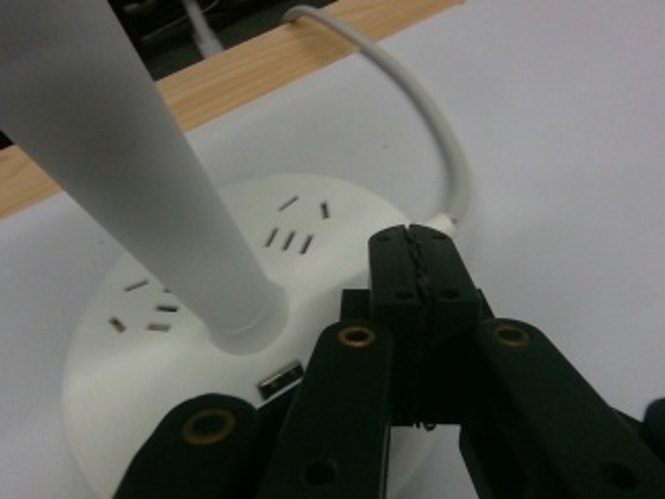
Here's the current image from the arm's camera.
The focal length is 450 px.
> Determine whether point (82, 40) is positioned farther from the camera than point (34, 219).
no
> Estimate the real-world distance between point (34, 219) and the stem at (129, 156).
0.186 m
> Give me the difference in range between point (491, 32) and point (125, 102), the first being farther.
0.168 m
